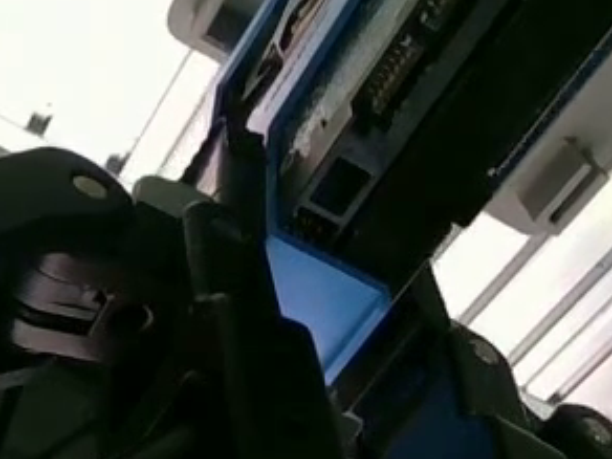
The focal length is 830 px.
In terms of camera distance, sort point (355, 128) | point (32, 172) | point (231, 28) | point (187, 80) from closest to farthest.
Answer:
point (32, 172)
point (355, 128)
point (231, 28)
point (187, 80)

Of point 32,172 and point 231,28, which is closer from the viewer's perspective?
point 32,172

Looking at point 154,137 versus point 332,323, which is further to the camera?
point 154,137

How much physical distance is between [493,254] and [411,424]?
313 mm

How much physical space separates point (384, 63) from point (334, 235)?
2.7 centimetres

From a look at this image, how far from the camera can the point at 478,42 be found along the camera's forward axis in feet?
0.39

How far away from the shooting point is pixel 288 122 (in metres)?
0.16

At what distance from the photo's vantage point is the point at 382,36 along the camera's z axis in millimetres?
129

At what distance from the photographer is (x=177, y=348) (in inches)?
3.95

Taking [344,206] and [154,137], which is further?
[154,137]

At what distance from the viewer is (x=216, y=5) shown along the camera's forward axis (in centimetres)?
31.4

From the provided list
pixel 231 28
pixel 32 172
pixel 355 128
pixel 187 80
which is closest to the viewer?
pixel 32 172

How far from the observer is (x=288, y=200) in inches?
5.30

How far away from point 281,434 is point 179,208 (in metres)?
0.05

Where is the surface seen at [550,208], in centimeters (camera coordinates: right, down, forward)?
(10.9, -0.9, 38.1)

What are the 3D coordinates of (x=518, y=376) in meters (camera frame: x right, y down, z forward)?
(0.118, 0.082, 0.468)

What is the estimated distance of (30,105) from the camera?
37.6 cm

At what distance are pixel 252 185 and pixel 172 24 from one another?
0.773 ft

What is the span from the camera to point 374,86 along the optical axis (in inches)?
5.00

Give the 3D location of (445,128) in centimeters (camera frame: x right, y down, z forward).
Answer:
(2.0, -1.4, 12.2)

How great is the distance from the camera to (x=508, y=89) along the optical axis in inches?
4.69

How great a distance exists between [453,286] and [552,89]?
0.32 meters

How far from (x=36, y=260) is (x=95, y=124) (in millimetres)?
292
